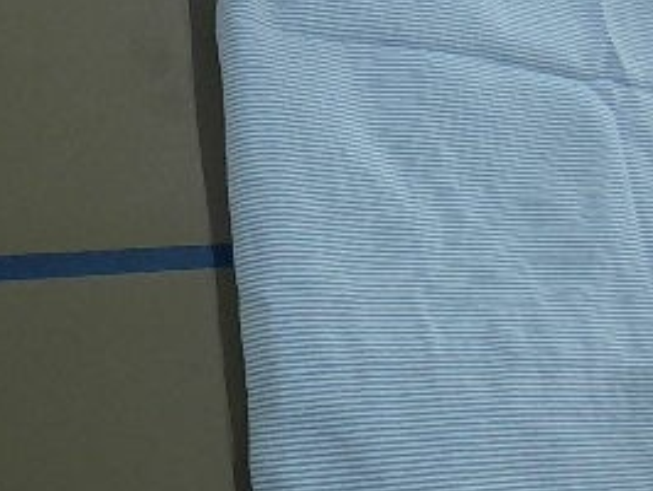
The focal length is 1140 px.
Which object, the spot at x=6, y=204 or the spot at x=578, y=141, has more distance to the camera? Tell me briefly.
Looks like the spot at x=578, y=141.

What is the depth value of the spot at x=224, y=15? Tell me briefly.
Roughly 0.495m.

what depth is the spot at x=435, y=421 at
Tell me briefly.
0.497m.

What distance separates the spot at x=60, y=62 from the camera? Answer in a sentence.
It's about 0.458m away.

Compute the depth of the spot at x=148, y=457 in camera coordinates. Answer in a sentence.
That's 0.435m.

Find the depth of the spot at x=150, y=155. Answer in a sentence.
That's 0.467m.

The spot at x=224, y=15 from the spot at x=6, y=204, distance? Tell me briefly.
roughly 0.132m

